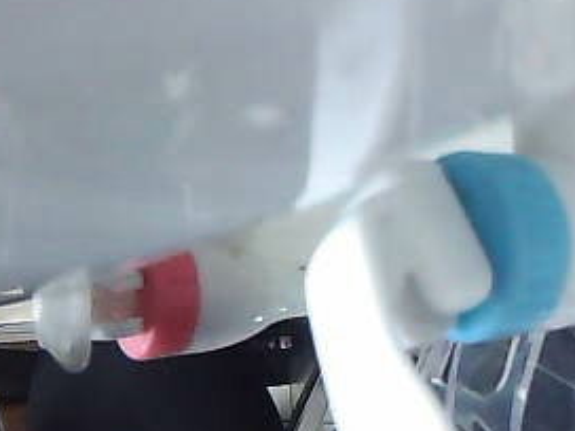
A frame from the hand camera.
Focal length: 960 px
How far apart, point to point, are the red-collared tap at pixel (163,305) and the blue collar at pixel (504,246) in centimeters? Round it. roughly 11 centimetres
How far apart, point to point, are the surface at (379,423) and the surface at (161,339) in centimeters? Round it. roughly 11 centimetres
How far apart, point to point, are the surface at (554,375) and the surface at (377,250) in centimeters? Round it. roughly 8 centimetres
